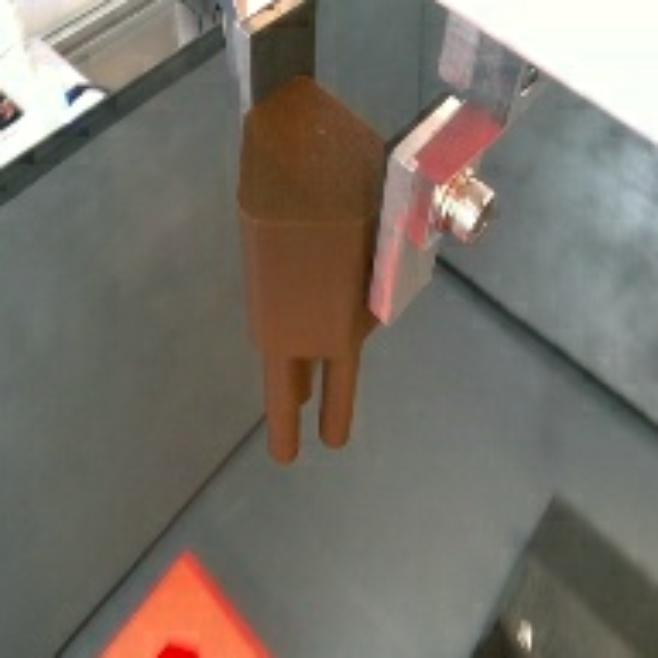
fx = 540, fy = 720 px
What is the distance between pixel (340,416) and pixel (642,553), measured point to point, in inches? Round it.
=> 14 inches
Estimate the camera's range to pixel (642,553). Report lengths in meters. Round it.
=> 0.42 meters
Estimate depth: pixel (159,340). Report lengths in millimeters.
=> 399 millimeters
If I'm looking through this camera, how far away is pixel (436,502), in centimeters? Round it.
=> 43 centimeters
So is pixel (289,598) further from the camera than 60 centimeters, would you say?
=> no
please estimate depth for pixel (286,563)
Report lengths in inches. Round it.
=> 16 inches
